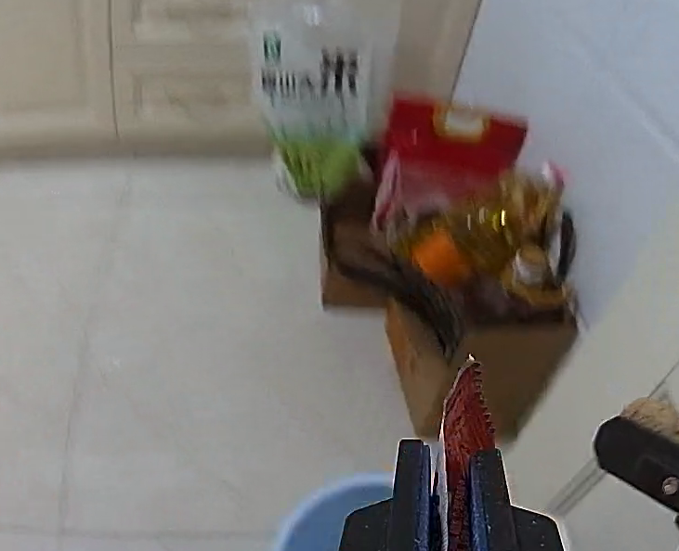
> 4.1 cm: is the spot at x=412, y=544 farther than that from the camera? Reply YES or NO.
YES
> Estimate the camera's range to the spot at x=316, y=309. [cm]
101.3 cm
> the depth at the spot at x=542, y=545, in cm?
7.5 cm
